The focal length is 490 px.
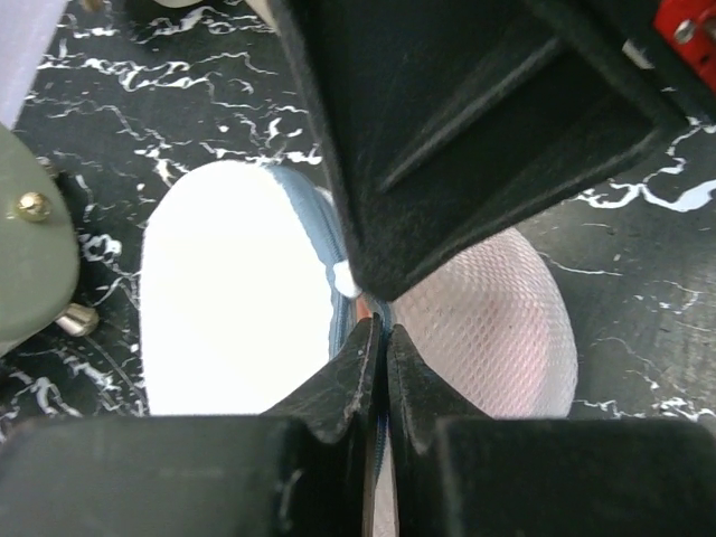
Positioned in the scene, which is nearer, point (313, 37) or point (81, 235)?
point (313, 37)

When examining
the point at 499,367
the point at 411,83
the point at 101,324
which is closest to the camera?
the point at 411,83

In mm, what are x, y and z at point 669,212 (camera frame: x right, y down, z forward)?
(178, -32, 263)

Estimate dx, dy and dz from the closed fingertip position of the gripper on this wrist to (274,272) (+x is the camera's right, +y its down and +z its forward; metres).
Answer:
(-0.034, -0.019, 0.008)

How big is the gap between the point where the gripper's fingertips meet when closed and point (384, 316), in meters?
0.012

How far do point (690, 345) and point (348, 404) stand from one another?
24.4cm

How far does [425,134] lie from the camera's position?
0.298 feet

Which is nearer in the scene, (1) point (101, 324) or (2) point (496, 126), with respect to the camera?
(2) point (496, 126)

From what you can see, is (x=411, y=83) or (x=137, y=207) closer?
(x=411, y=83)

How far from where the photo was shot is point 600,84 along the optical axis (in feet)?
0.251

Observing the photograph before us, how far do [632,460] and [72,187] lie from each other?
1.681 feet

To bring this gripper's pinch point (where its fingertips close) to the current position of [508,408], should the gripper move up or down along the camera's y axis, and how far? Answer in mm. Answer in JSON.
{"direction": "down", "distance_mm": 33}

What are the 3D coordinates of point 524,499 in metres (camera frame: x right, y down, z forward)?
(0.011, 0.015, 0.030)

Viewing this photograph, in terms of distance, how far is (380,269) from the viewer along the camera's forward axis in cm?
11.7

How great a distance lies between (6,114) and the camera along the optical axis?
0.508 metres

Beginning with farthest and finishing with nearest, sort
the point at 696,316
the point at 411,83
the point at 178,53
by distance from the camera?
the point at 178,53 → the point at 696,316 → the point at 411,83

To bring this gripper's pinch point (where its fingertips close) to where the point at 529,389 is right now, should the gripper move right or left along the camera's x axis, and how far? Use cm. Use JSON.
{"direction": "right", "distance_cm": 5.9}

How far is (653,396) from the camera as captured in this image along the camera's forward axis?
24.9 centimetres

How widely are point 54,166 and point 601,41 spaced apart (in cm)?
51.9

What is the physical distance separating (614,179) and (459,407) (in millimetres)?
251

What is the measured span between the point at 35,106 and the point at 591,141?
56.8cm

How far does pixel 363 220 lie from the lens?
10.9 cm

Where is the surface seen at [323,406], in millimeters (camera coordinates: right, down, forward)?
(-6, 23, 82)

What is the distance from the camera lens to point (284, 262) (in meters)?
0.153

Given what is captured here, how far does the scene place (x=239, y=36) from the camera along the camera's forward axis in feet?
1.352

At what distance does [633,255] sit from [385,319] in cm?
19.8

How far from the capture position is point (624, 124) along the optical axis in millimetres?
74
